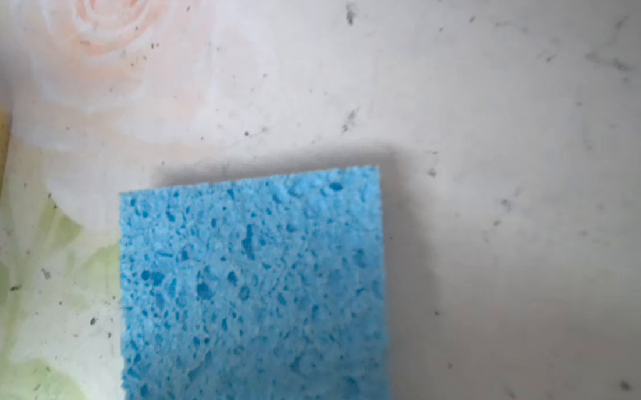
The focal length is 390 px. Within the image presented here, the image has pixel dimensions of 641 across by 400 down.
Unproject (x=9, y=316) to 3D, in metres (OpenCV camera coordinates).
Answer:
(-0.117, 0.040, 0.126)

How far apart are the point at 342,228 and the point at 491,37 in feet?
0.214

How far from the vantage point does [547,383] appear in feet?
0.348

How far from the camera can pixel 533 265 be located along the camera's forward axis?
111mm

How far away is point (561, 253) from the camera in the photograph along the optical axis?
0.363ft

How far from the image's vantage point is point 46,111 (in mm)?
137

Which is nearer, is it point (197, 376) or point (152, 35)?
point (197, 376)

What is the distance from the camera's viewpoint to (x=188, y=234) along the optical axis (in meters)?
0.107

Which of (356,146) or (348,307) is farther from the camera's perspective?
(356,146)

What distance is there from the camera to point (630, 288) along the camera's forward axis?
10.8cm

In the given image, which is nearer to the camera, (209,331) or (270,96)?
(209,331)

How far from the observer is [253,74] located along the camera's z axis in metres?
0.129

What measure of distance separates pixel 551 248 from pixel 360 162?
0.174 feet

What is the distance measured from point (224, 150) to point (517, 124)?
83mm

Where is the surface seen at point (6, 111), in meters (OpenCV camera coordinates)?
(-0.123, -0.033, 0.139)

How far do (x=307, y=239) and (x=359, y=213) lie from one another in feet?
0.048

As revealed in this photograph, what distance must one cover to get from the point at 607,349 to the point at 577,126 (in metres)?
0.053

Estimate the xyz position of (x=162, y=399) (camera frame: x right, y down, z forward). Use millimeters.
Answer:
(-45, 53, 100)

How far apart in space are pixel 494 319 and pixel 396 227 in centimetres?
3.3

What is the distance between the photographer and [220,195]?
107 mm

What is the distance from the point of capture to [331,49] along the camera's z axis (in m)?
0.127
